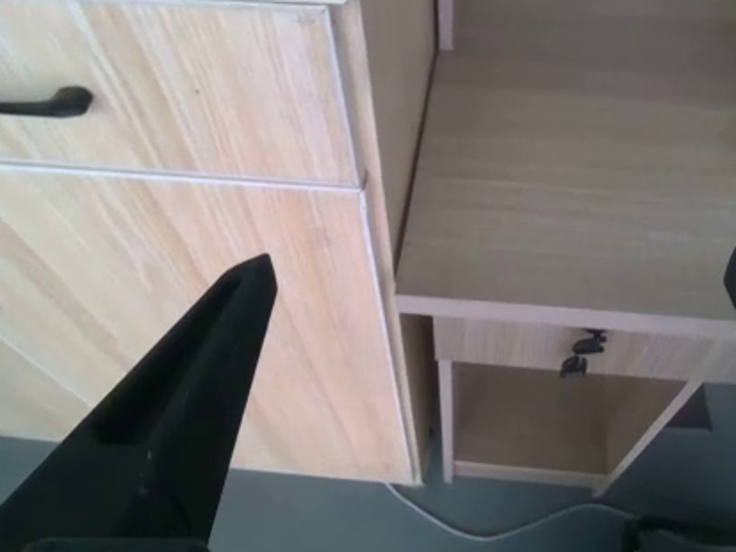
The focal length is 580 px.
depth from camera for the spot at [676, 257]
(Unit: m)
The spot at [676, 257] sits about 0.472 m away.
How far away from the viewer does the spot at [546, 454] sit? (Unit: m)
I'd estimate 0.950 m.
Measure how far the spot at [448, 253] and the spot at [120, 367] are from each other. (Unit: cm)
The distance is about 43.7 cm.
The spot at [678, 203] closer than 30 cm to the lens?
no
